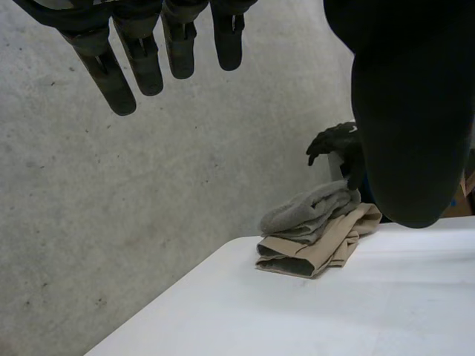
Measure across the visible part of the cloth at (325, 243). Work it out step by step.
Actual size ~ 27.5 cm
Edge pixels: (257, 268), (376, 226)
Size in the image = sqrt((376 - 257)**2 + (268 - 226)**2) = 126 px
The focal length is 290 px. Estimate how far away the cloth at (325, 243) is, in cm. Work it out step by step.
Depth = focal length * actual size / size in the image = 290 * 27.5 / 126 = 63.3 cm
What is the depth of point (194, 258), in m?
0.853
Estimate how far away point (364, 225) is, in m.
0.625
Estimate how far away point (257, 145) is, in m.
1.189
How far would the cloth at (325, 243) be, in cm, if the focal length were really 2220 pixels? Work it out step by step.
Depth = focal length * actual size / size in the image = 2220 * 27.5 / 126 = 484.5 cm
